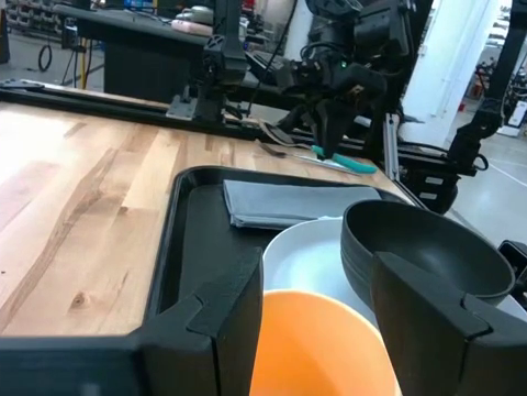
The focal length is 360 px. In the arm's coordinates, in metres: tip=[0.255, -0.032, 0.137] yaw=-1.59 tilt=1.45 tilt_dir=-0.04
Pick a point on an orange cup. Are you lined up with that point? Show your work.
Orange cup: at (322, 358)
Going straight down, the gripper lands: below the picture
Offset right in the picture ≈ 0.038 m
Offset up in the picture ≈ 0.062 m
Picture right, in the arm's axes = (cos(yaw), sin(yaw)) = (cos(-1.59), sin(-1.59)) = (-0.019, -1.000)
Picture up, in the arm's axes = (-sin(yaw), cos(yaw)) = (1.000, -0.019)
Move = offset right * picture right + offset up * picture up = 0.038 * (-0.019, -1.000) + 0.062 * (1.000, -0.019) = (0.061, -0.039) m
Target = tip + move = (0.255, -0.032) + (0.061, -0.039) = (0.316, -0.071) m
Distance to move = sqrt(0.061^2 + (-0.039)^2) = 0.072 m
Lined up (within 0.02 m)? 0.072 >= 0.02, so no
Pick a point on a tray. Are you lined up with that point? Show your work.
Tray: at (202, 243)
Going straight down, the gripper lands: below the picture
Offset right in the picture ≈ -0.067 m
Offset up in the picture ≈ 0.242 m
Picture right, in the arm's axes = (cos(yaw), sin(yaw)) = (cos(-1.59), sin(-1.59)) = (-0.019, -1.000)
Picture up, in the arm's axes = (-sin(yaw), cos(yaw)) = (1.000, -0.019)
Move = offset right * picture right + offset up * picture up = -0.067 * (-0.019, -1.000) + 0.242 * (1.000, -0.019) = (0.243, 0.062) m
Target = tip + move = (0.255, -0.032) + (0.243, 0.062) = (0.498, 0.030) m
Distance to move = sqrt(0.243^2 + 0.062^2) = 0.251 m
Lined up (within 0.02 m)? 0.251 >= 0.02, so no
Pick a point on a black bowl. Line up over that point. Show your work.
Black bowl: at (393, 227)
Going straight down, the gripper lands: below the picture
Offset right in the picture ≈ 0.133 m
Offset up in the picture ≈ 0.246 m
Picture right, in the arm's axes = (cos(yaw), sin(yaw)) = (cos(-1.59), sin(-1.59)) = (-0.019, -1.000)
Picture up, in the arm's axes = (-sin(yaw), cos(yaw)) = (1.000, -0.019)
Move = offset right * picture right + offset up * picture up = 0.133 * (-0.019, -1.000) + 0.246 * (1.000, -0.019) = (0.243, -0.138) m
Target = tip + move = (0.255, -0.032) + (0.243, -0.138) = (0.498, -0.170) m
Distance to move = sqrt(0.243^2 + (-0.138)^2) = 0.279 m
Lined up already (within 0.02 m)? 0.279 >= 0.02, so no
